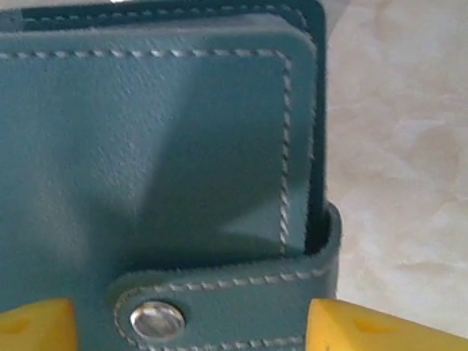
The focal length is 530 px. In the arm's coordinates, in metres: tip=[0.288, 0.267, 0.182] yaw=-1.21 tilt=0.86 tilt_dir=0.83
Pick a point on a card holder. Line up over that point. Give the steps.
Card holder: at (118, 157)
Where the gripper would land: (204, 324)
Offset right in the picture: about -0.004 m
Offset up in the picture: about 0.027 m
Picture right, in the arm's axes = (cos(yaw), sin(yaw)) = (cos(-1.21), sin(-1.21)) = (0.353, -0.936)
Picture up, in the arm's axes = (-sin(yaw), cos(yaw)) = (0.936, 0.353)
Move = offset right * picture right + offset up * picture up = -0.004 * (0.353, -0.936) + 0.027 * (0.936, 0.353) = (0.024, 0.013) m
Goal = tip + move = (0.288, 0.267) + (0.024, 0.013) = (0.312, 0.280) m
Distance to move = sqrt(0.024^2 + 0.013^2) = 0.027 m
Lined up to begin with (within 0.02 m)? 0.027 >= 0.02, so no
